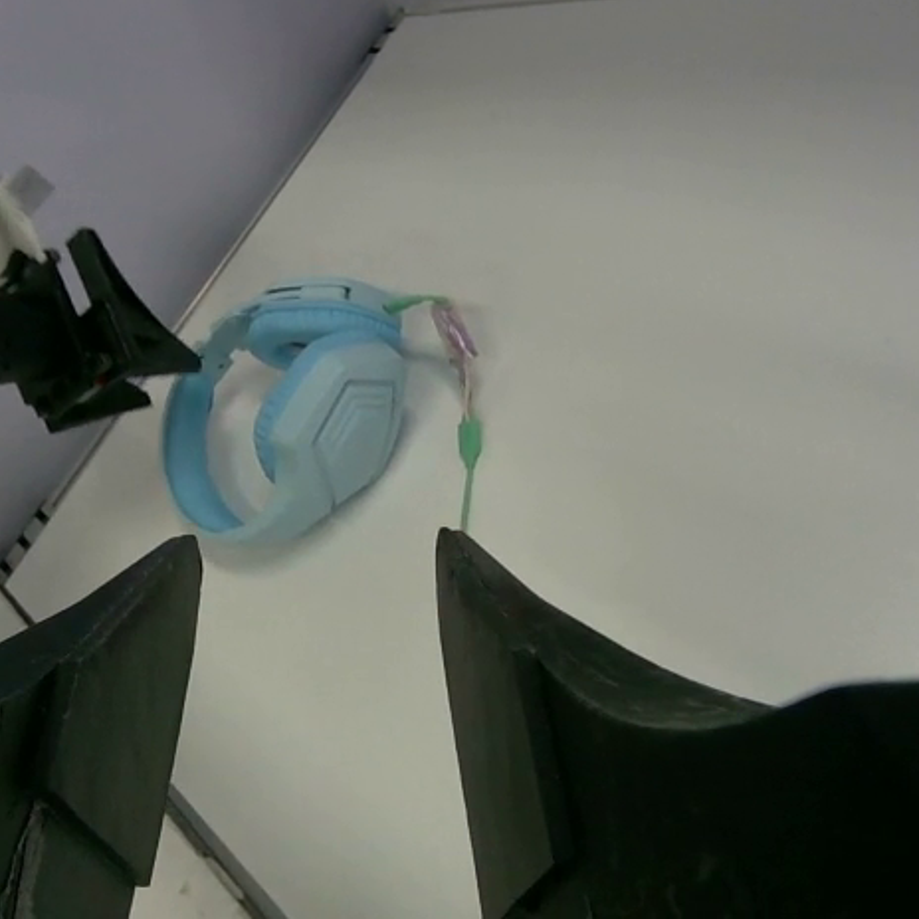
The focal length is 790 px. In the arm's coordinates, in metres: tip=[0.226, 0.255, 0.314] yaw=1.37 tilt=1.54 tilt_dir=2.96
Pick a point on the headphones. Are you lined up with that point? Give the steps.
Headphones: pixel (329, 422)
Spot straight below the gripper: (677, 828)
Offset right in the image ~ -0.125 m
Offset up in the image ~ 0.226 m
Image right, in the arm's axes = (cos(yaw), sin(yaw)) = (cos(1.37), sin(1.37)) = (0.199, 0.980)
Image up, in the arm's axes = (-sin(yaw), cos(yaw)) = (-0.980, 0.199)
Move = offset right * image right + offset up * image up = -0.125 * (0.199, 0.980) + 0.226 * (-0.980, 0.199) = (-0.246, -0.078) m
Target = tip + move = (0.226, 0.255) + (-0.246, -0.078) = (-0.020, 0.177) m
Distance to move = sqrt((-0.246)**2 + (-0.078)**2) = 0.258 m
Lined up (within 0.02 m)? 0.258 >= 0.02, so no
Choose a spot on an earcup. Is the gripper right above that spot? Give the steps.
Earcup: pixel (282, 333)
Spot straight below the gripper: (677, 828)
Offset right in the image ~ -0.165 m
Offset up in the image ~ 0.323 m
Image right, in the arm's axes = (cos(yaw), sin(yaw)) = (cos(1.37), sin(1.37)) = (0.199, 0.980)
Image up, in the arm's axes = (-sin(yaw), cos(yaw)) = (-0.980, 0.199)
Move = offset right * image right + offset up * image up = -0.165 * (0.199, 0.980) + 0.323 * (-0.980, 0.199) = (-0.349, -0.097) m
Target = tip + move = (0.226, 0.255) + (-0.349, -0.097) = (-0.123, 0.158) m
Distance to move = sqrt((-0.349)**2 + (-0.097)**2) = 0.362 m
Lined up (within 0.02 m)? 0.362 >= 0.02, so no
